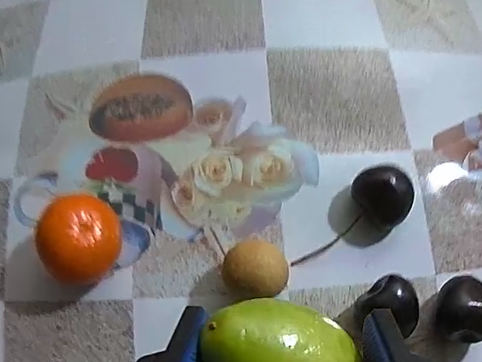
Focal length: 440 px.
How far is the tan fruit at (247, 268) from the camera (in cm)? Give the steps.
Physical span: about 2.7 cm
Endpoints: (220, 271), (288, 265)
Apparent span = sqrt((288 - 220)^2 + (271 - 265)^2) = 68 px
Depth = focal length * physical span / apparent span = 440 * 2.7 / 68 = 17.5 cm
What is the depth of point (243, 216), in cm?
19.2
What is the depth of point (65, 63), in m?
0.21
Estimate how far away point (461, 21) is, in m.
0.24
